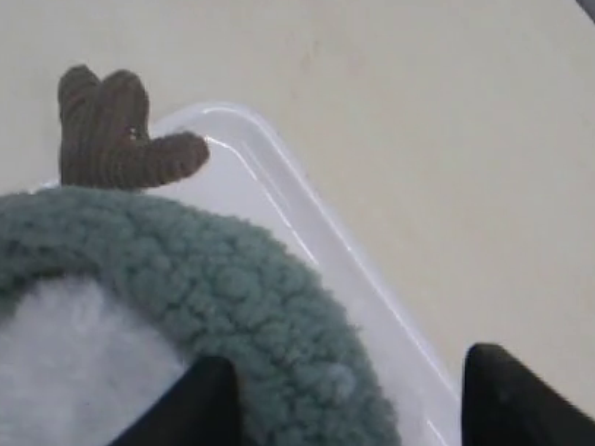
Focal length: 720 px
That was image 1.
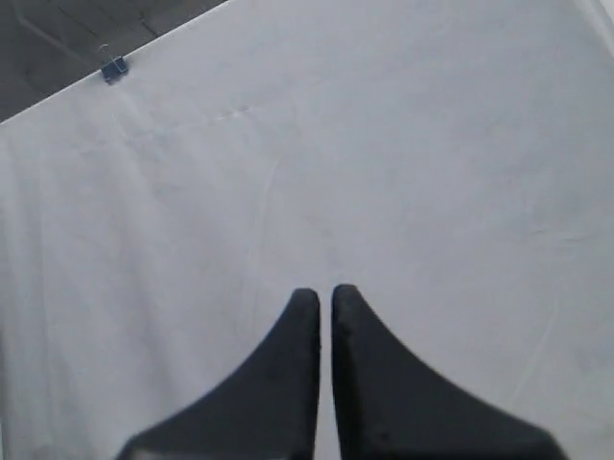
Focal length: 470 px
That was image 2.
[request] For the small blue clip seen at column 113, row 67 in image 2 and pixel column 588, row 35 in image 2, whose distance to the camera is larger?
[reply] the small blue clip seen at column 113, row 67 in image 2
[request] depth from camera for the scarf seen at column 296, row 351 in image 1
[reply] ~0.126 meters
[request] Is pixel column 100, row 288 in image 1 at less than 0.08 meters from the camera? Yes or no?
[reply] no
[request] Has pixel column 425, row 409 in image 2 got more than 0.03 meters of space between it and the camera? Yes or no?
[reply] yes
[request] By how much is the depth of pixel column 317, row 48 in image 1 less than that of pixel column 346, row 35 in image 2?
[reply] 0.451 meters
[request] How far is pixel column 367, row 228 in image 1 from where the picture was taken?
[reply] ~0.345 meters
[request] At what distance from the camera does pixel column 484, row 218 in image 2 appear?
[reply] ~0.689 meters
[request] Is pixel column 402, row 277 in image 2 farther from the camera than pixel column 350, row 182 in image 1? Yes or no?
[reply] yes
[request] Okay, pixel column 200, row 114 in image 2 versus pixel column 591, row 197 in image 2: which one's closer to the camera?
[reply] pixel column 591, row 197 in image 2
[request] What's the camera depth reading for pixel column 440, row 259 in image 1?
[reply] ~0.346 meters
